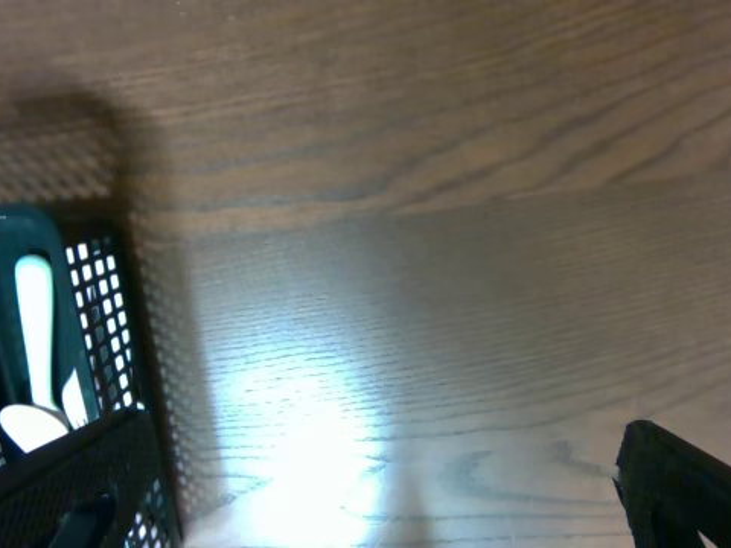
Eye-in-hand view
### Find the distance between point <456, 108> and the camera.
Around 30.9 centimetres

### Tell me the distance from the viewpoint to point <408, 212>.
Around 32.5 centimetres

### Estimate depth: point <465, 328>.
Around 34.0 centimetres

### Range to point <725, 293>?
Around 32.8 centimetres

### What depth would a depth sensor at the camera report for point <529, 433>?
Around 35.6 centimetres

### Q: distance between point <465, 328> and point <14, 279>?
Around 30.6 centimetres

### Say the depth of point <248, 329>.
Around 34.7 centimetres

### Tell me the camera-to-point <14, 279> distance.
Around 33.7 centimetres

